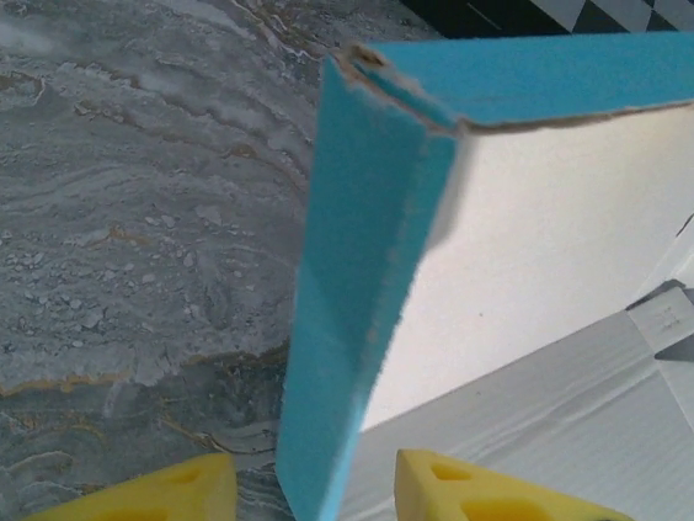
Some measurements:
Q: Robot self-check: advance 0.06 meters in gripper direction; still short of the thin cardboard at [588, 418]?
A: yes
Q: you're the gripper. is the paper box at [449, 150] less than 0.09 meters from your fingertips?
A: yes
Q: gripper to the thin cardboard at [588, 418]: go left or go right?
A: right
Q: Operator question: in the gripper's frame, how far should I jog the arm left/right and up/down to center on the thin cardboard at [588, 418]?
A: right by 0.119 meters / down by 0.064 meters
